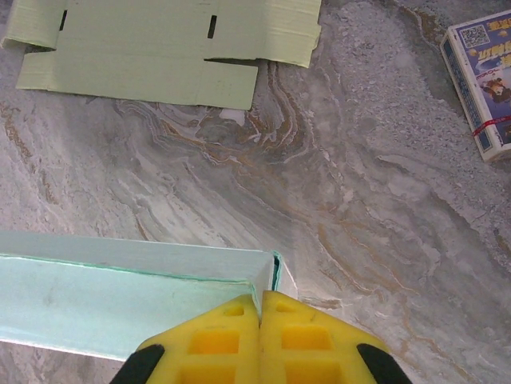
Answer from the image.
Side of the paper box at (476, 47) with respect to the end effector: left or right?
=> Right
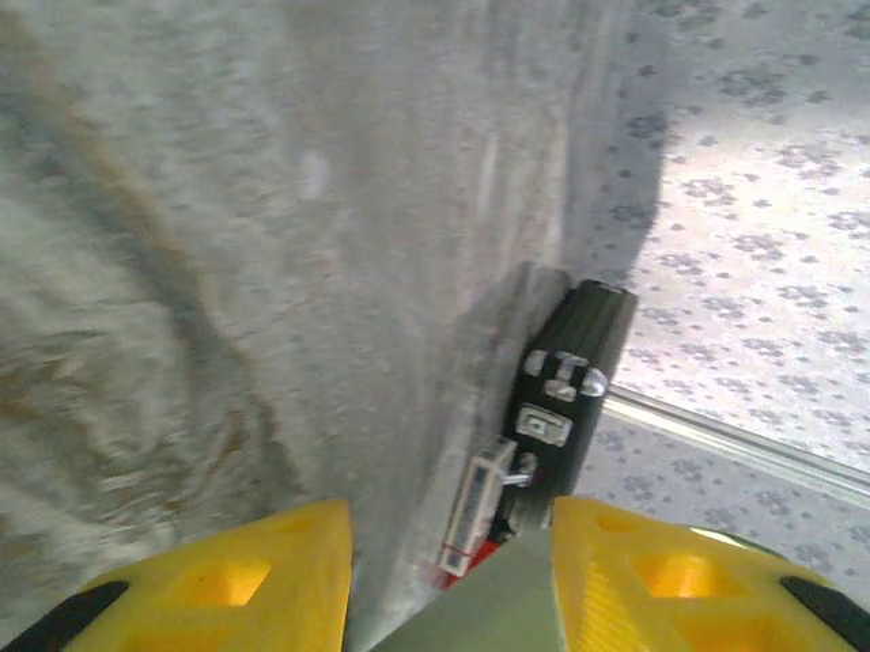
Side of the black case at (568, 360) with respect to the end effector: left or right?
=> Right
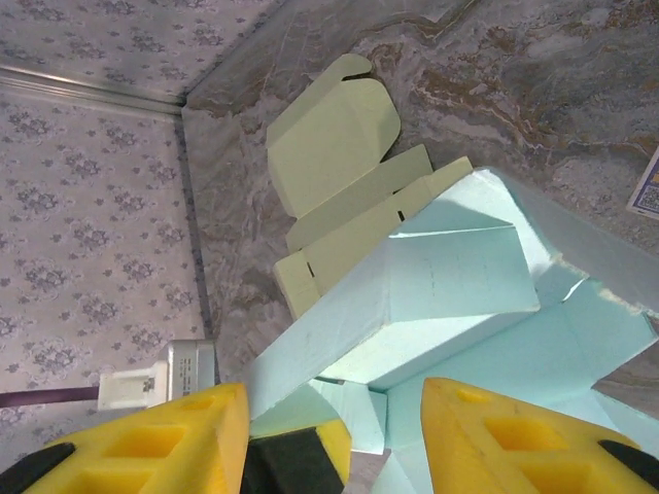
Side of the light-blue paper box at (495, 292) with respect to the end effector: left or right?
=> Right
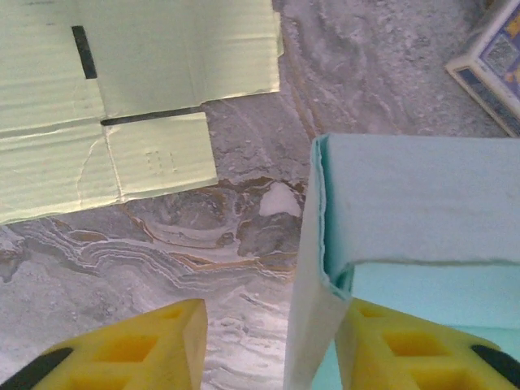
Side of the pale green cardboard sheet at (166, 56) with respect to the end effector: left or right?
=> Left
